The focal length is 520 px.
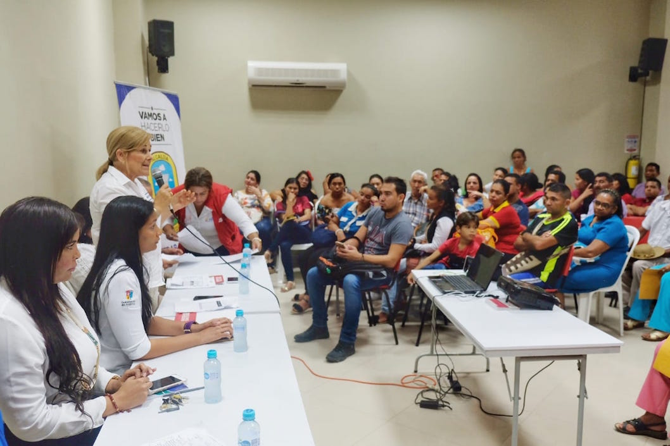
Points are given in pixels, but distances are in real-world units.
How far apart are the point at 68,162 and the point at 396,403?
265 centimetres

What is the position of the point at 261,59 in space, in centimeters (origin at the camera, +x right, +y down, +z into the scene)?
(-101, -224, 711)

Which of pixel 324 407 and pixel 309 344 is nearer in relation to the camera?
pixel 324 407

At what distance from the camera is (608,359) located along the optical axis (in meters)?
3.77

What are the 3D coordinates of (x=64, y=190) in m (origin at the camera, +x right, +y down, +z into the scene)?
(-1.76, -0.21, 3.37)

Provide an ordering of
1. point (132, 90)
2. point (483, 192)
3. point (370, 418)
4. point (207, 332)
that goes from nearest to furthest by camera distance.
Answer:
point (207, 332), point (370, 418), point (132, 90), point (483, 192)

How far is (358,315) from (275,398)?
7.28 feet

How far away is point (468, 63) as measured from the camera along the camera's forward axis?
7.46m

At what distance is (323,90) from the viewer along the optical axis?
23.8 feet

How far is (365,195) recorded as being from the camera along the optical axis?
514cm

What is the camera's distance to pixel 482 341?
7.34 ft

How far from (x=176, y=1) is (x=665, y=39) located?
21.8 feet

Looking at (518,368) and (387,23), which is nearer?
(518,368)

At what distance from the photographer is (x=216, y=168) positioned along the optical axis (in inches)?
283

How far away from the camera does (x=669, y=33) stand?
23.4ft

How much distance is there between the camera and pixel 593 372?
140 inches

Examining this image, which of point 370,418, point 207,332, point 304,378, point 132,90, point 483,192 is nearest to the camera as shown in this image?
point 207,332

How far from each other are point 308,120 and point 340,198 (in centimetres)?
186

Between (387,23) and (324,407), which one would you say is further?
(387,23)

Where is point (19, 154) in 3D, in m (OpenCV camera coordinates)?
(-1.54, -0.34, 2.53)

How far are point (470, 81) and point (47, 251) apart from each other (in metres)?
6.99

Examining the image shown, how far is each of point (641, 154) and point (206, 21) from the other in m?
6.57

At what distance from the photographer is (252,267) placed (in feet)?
11.4
